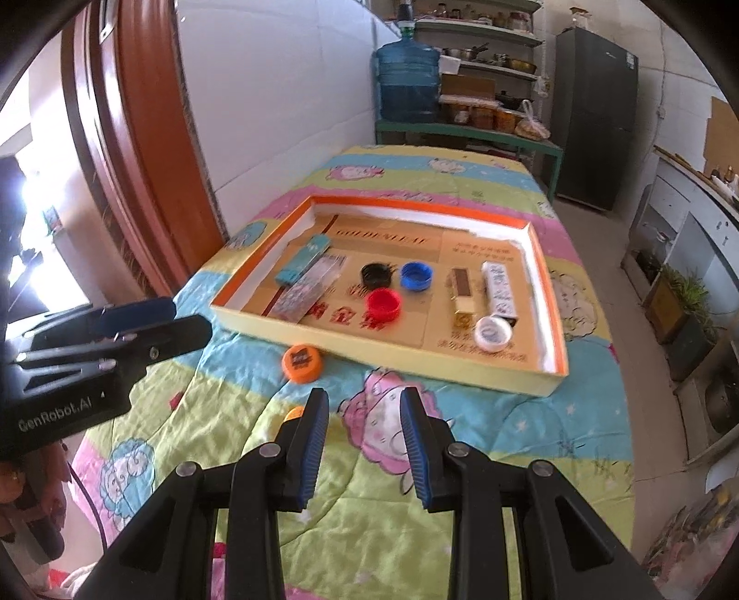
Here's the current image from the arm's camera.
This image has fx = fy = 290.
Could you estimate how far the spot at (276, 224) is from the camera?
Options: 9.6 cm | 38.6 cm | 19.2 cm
38.6 cm

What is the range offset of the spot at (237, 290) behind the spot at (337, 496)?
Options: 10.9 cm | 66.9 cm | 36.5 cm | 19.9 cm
10.9 cm

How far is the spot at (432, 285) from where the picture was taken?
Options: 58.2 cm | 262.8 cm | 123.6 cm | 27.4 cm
27.4 cm

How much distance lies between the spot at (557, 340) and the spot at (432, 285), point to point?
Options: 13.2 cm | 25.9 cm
13.2 cm

